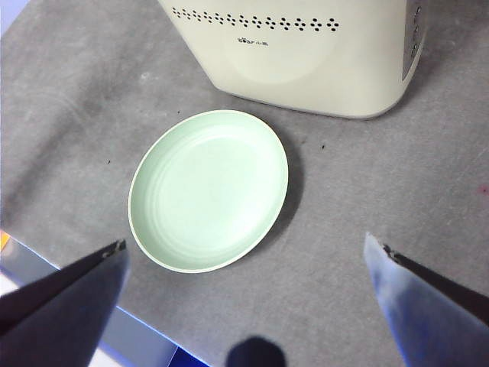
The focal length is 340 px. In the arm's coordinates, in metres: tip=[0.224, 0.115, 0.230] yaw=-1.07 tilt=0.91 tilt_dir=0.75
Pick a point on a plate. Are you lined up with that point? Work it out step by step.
Plate: at (208, 190)
Spot straight below the gripper: (319, 321)
Error right in the image ≈ -0.118 m
Error up in the image ≈ 0.148 m
Image right, in the arm's axes = (cos(yaw), sin(yaw)) = (cos(-1.07), sin(-1.07)) = (0.480, -0.877)
Image up, in the arm's axes = (-sin(yaw), cos(yaw)) = (0.877, 0.480)
Move = error right × image right + error up × image up = -0.118 × (0.480, -0.877) + 0.148 × (0.877, 0.480) = (0.073, 0.175) m
Goal = tip + move = (0.224, 0.115) + (0.073, 0.175) = (0.297, 0.290) m
Length of the move = √(0.073² + 0.175²) = 0.190 m
Lined up (within 0.02 m)? 0.190 ≥ 0.02, so no
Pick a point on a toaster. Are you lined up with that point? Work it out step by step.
Toaster: at (306, 53)
Spot straight below the gripper: (319, 321)
Error right in the image ≈ 0.021 m (as if seen from straight overhead; perspective puts the point's pixel left of the landing spot)
Error up in the image ≈ 0.205 m
Image right, in the arm's axes = (cos(yaw), sin(yaw)) = (cos(-1.07), sin(-1.07)) = (0.480, -0.877)
Image up, in the arm's axes = (-sin(yaw), cos(yaw)) = (0.877, 0.480)
Move = error right × image right + error up × image up = 0.021 × (0.480, -0.877) + 0.205 × (0.877, 0.480) = (0.190, 0.080) m
Goal = tip + move = (0.224, 0.115) + (0.190, 0.080) = (0.414, 0.195) m
Length of the move = √(0.190² + 0.080²) = 0.206 m
Lined up (within 0.02 m)? 0.206 ≥ 0.02, so no
